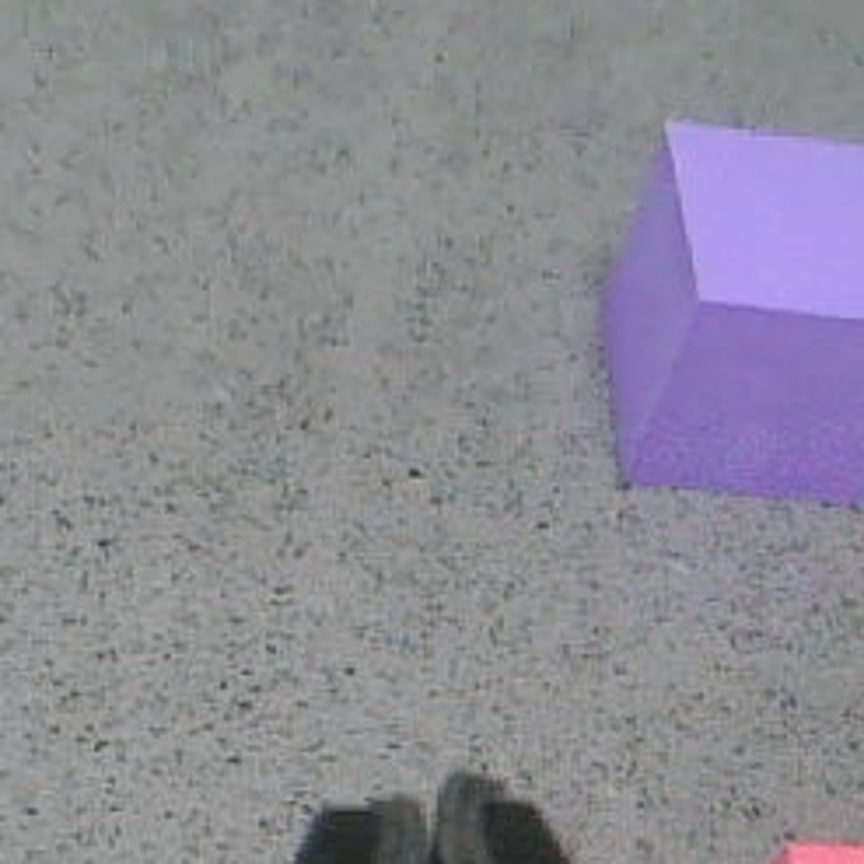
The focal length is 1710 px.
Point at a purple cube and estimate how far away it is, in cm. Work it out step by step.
Location: (788, 320)
Edges: (771, 496), (804, 137)
Size in pixels = sqrt((804 - 771)^2 + (496 - 137)^2) = 361 px
Real size: about 8.2 cm
Depth = focal length * real size / size in pixels = 1710 * 8.2 / 361 = 38.8 cm
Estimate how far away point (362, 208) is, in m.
0.45
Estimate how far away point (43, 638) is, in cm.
34.3
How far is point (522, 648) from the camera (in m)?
0.36
